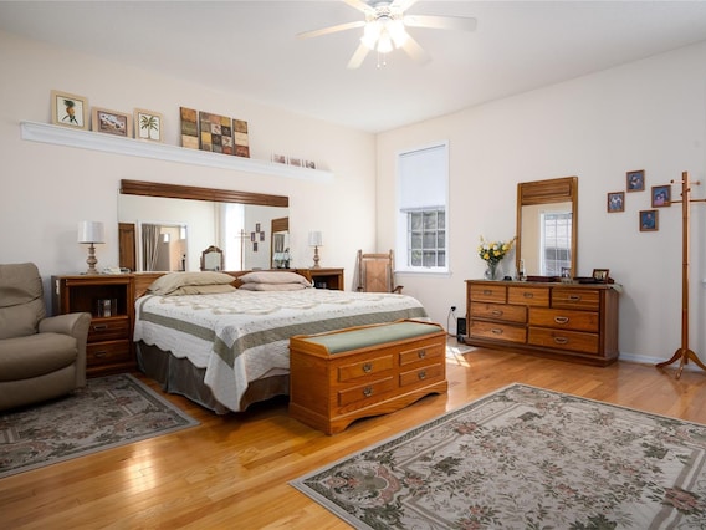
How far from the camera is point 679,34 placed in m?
3.64

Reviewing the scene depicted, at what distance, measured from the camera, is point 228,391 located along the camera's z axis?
2.71 metres

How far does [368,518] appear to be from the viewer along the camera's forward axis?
67.9 inches

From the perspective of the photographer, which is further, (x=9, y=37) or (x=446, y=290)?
(x=446, y=290)

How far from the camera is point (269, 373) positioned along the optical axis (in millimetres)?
2859

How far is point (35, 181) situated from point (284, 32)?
2531 mm

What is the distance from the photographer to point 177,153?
468 centimetres

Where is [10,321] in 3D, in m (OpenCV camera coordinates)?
(-2.57, 0.43, 3.34)

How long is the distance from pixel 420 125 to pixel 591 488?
16.8 feet

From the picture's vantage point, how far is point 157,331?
11.7ft

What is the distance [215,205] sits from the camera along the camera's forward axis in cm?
497

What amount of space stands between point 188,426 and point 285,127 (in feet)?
13.2

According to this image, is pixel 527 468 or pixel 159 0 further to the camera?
pixel 159 0

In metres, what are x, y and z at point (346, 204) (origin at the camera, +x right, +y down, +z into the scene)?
(-0.10, -0.88, 6.36)

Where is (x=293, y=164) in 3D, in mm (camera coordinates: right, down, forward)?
(-768, -1309, 5706)

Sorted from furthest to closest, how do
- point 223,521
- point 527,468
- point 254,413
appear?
point 254,413
point 527,468
point 223,521

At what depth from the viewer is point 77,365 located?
319 cm

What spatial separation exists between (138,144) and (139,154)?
98 millimetres

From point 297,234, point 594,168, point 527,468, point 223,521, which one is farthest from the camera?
point 297,234

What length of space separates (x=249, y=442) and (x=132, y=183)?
3070 millimetres

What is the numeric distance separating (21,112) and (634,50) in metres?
5.48

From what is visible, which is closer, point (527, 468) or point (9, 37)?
point (527, 468)

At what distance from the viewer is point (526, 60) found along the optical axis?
4133 mm
